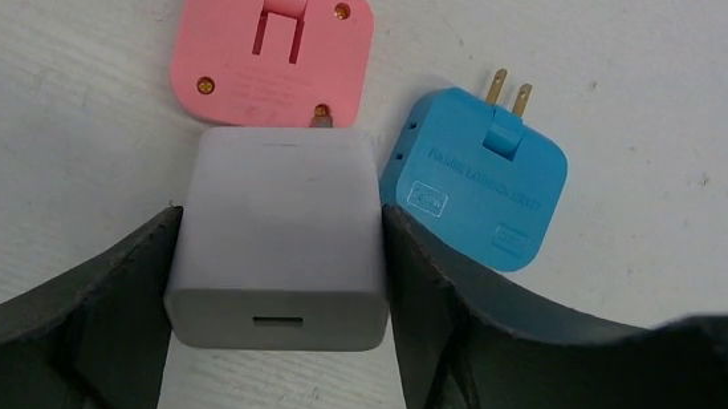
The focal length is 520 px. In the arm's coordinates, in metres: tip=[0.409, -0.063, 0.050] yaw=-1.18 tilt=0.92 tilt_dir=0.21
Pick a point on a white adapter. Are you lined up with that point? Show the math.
White adapter: at (280, 260)
Where the gripper would land if lowered vertically: (285, 217)
Error right in the picture ≈ -0.006 m
Error up in the picture ≈ -0.007 m
Picture right, in the arm's axes = (cos(yaw), sin(yaw)) = (cos(-1.18), sin(-1.18)) = (0.381, -0.925)
Picture up, in the arm's axes = (-sin(yaw), cos(yaw)) = (0.925, 0.381)
Move = error right × picture right + error up × picture up = -0.006 × (0.381, -0.925) + (-0.007) × (0.925, 0.381) = (-0.009, 0.003) m
Goal = tip + move = (0.409, -0.063) + (-0.009, 0.003) = (0.400, -0.060) m
Distance to move = √((-0.009)² + 0.003²) = 0.009 m
Lined up (within 0.02 m)? 0.009 < 0.02, so yes
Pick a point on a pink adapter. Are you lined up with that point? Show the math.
Pink adapter: at (273, 40)
Where the gripper would land if lowered vertically: (285, 217)
Error right in the picture ≈ -0.001 m
Error up in the picture ≈ 0.056 m
Picture right, in the arm's axes = (cos(yaw), sin(yaw)) = (cos(-1.18), sin(-1.18)) = (0.381, -0.925)
Picture up, in the arm's axes = (-sin(yaw), cos(yaw)) = (0.925, 0.381)
Move = error right × picture right + error up × picture up = -0.001 × (0.381, -0.925) + 0.056 × (0.925, 0.381) = (0.051, 0.022) m
Goal = tip + move = (0.409, -0.063) + (0.051, 0.022) = (0.460, -0.041) m
Distance to move = √(0.051² + 0.022²) = 0.056 m
Lined up (within 0.02 m)? 0.056 ≥ 0.02, so no
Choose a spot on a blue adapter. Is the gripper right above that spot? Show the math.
Blue adapter: at (468, 170)
Where the gripper would land if lowered vertically: (285, 217)
Error right in the picture ≈ 0.072 m
Error up in the picture ≈ 0.014 m
Picture right, in the arm's axes = (cos(yaw), sin(yaw)) = (cos(-1.18), sin(-1.18)) = (0.381, -0.925)
Picture up, in the arm's axes = (-sin(yaw), cos(yaw)) = (0.925, 0.381)
Move = error right × picture right + error up × picture up = 0.072 × (0.381, -0.925) + 0.014 × (0.925, 0.381) = (0.040, -0.061) m
Goal = tip + move = (0.409, -0.063) + (0.040, -0.061) = (0.449, -0.124) m
Distance to move = √(0.040² + (-0.061)²) = 0.073 m
Lined up (within 0.02 m)? 0.073 ≥ 0.02, so no
